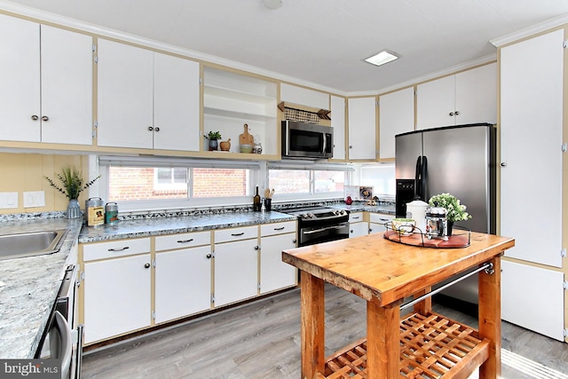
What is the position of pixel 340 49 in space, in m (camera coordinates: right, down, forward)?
(0.55, -1.36, 2.63)

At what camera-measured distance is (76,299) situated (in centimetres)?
180

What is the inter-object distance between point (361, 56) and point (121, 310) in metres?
3.17

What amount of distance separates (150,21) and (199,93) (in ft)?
2.31

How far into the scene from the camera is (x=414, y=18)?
2.13 meters

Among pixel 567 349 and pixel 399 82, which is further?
pixel 399 82

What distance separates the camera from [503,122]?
7.97 ft

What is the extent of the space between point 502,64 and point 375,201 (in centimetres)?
223

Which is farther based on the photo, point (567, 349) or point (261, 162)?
point (261, 162)

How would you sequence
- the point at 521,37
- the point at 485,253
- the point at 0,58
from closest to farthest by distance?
1. the point at 485,253
2. the point at 0,58
3. the point at 521,37

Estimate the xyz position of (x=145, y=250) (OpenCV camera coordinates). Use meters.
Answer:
(-1.11, 0.49, 2.17)

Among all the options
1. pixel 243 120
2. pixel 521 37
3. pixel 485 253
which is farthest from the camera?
pixel 243 120

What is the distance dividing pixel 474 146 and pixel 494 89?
76 centimetres

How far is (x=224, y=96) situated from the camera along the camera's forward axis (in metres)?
3.17

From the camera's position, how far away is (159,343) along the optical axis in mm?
2156

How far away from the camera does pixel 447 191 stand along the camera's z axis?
2668 mm

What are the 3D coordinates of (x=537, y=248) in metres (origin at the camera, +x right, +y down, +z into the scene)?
(2.11, 0.49, 2.25)

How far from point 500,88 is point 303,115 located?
2011mm

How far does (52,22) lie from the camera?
207 cm

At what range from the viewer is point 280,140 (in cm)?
330

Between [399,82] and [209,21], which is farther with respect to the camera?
[399,82]

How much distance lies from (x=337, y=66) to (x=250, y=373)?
299 centimetres

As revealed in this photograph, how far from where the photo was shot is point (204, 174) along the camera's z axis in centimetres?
315
